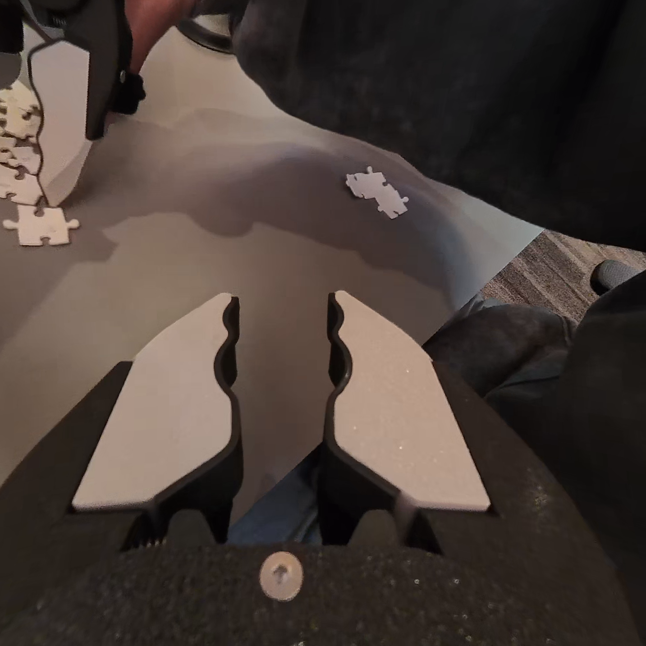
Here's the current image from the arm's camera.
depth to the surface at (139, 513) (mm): 58
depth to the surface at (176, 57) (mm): 346
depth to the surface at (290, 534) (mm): 192
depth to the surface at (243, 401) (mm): 208
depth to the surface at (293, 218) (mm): 303
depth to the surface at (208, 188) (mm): 279
